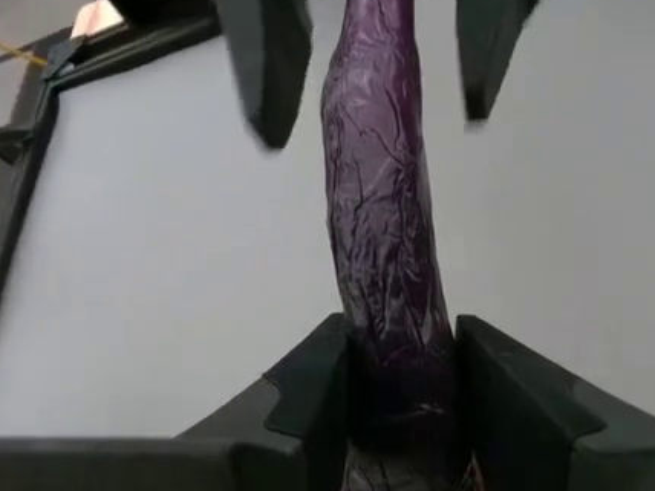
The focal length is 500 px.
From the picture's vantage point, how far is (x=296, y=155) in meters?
0.449

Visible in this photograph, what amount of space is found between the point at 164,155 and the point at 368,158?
476 mm

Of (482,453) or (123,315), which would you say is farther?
(123,315)

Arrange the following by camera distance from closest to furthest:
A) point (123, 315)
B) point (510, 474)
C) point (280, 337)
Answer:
point (510, 474) < point (280, 337) < point (123, 315)

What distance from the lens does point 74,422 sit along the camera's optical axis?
1.372ft

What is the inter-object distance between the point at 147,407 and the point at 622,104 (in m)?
0.424

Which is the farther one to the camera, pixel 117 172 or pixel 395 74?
pixel 117 172

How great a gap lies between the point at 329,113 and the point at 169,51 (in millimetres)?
583

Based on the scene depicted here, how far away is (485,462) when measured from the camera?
0.278 ft

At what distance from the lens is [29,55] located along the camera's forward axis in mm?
2654

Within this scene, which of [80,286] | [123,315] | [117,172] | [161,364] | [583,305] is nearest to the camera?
[583,305]

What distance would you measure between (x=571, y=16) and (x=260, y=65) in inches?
15.65

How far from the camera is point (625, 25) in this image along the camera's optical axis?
0.371 m

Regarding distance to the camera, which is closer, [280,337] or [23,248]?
[280,337]

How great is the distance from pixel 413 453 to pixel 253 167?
15.79 inches

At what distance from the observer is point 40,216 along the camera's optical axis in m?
0.564

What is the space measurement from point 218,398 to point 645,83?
38.8cm

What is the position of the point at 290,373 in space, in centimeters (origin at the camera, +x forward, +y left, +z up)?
(7.6, 0.6, -2.0)

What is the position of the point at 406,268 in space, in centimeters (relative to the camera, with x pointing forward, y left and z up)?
(8.6, -1.4, -0.4)

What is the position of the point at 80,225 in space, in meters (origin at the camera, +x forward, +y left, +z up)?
(0.528, 0.255, 0.020)

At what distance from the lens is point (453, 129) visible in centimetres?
39.3

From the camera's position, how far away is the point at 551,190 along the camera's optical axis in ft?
1.105

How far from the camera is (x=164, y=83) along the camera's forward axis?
1.906ft
